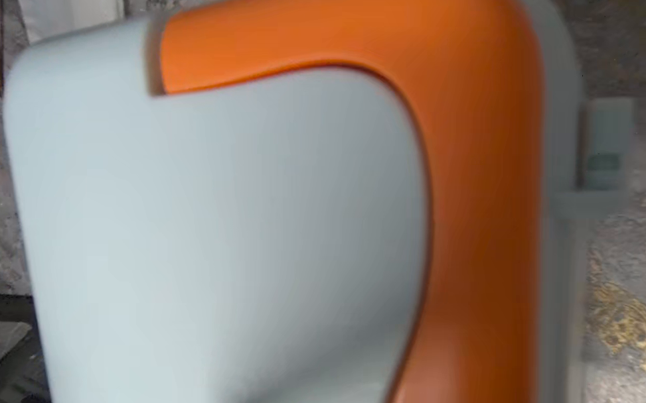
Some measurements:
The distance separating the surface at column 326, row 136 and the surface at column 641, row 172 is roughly 16 cm.
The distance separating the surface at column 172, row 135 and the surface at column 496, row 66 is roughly 7 cm.
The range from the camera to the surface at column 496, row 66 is 7 cm.
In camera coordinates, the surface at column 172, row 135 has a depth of 10 cm.
